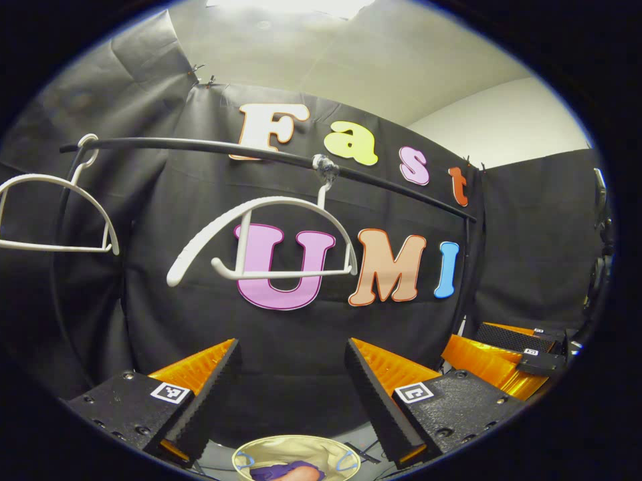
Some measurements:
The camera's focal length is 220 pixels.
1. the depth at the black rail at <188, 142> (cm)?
I'd say 20 centimeters.
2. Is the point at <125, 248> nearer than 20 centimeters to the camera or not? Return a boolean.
False
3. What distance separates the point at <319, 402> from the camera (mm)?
Looks like 589 millimeters.
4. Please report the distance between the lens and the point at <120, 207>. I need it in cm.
Close to 35 centimeters.
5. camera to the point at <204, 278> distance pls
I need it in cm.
It's 51 centimeters away.
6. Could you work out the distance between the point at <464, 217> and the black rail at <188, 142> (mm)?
Around 579 millimeters.
